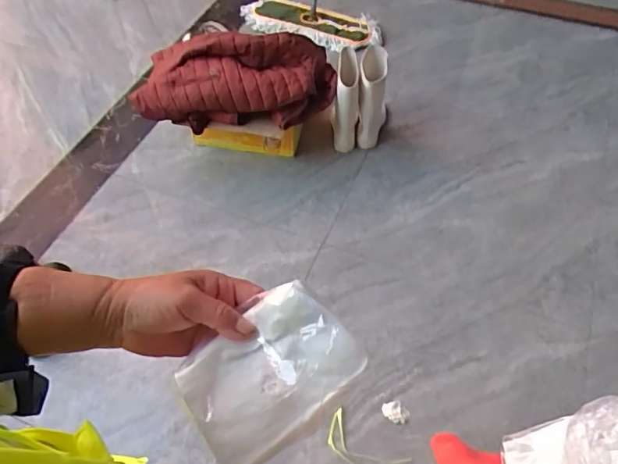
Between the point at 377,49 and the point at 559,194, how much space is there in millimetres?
802

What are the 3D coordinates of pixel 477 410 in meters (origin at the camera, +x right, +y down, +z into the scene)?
(0.441, 0.465, 1.329)

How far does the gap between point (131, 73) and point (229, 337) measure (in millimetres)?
2046

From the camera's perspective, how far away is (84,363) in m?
1.433

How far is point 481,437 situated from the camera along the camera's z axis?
1.281 m

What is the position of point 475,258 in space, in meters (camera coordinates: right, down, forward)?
(0.521, 0.084, 1.591)

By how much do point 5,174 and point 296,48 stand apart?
43.42 inches

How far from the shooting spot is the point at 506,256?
5.222 ft

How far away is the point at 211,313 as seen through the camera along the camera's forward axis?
15.03 inches

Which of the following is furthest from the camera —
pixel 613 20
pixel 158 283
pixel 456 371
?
pixel 613 20

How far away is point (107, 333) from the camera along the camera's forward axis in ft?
1.280

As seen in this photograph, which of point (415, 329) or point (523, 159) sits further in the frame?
point (523, 159)

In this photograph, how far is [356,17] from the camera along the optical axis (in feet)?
7.571

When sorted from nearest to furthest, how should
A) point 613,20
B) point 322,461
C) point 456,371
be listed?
point 322,461 < point 456,371 < point 613,20

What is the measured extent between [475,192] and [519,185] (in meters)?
0.147

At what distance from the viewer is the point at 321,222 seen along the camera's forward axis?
1689 millimetres

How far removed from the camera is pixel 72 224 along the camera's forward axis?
1.632 m

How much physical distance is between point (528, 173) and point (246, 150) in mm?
1012

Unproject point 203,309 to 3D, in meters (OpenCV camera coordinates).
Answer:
(-0.079, 0.058, 0.381)

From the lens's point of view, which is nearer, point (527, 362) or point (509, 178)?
point (527, 362)

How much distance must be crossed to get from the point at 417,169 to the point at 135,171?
39.38 inches

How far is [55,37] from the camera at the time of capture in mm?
2171

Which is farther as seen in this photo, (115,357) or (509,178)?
(509,178)
